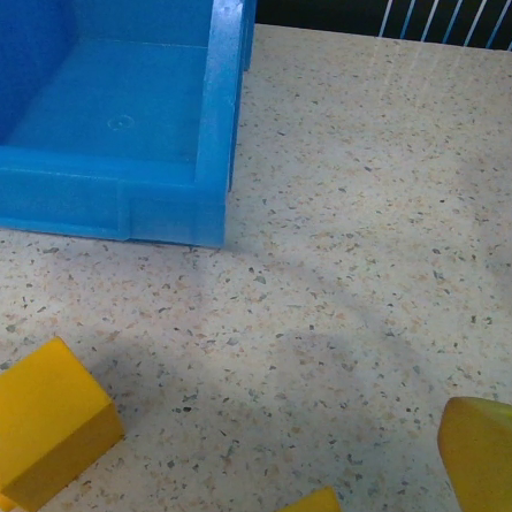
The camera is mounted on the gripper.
If this photo were placed immediately to the right of another photo, would the blue tray at (60, 104) be closer to the join than to this photo's outer edge? Yes
Sweeping sideways from the photo's centre, which direction gets you to the edge without ever passing the yellow brick at (58, 422), right or left? Right
